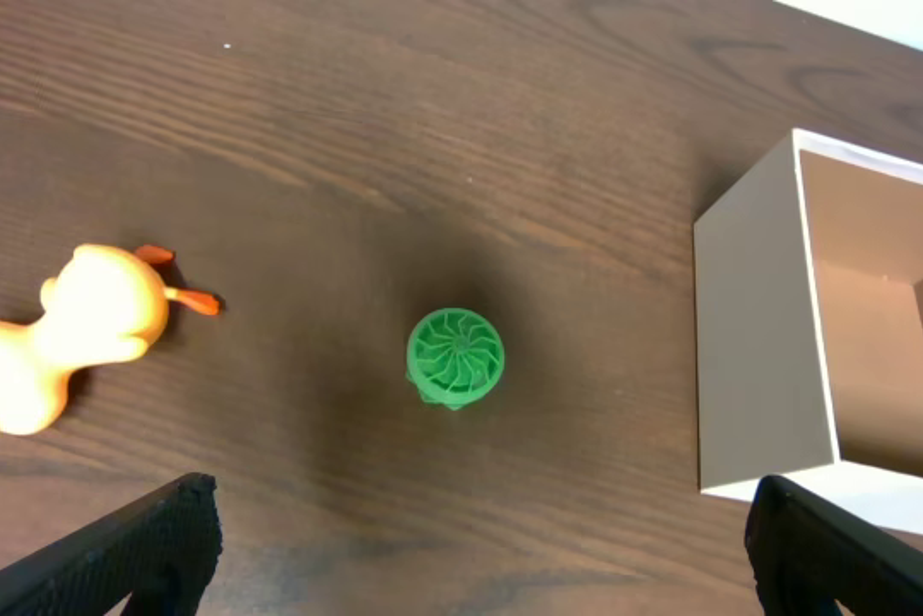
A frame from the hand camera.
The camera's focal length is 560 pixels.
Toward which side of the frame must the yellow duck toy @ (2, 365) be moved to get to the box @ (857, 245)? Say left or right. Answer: right
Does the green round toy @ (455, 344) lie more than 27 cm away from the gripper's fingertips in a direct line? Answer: no
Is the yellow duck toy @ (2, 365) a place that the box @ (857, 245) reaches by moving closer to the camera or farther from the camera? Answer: closer
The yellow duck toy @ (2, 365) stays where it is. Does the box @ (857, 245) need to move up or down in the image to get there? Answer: down
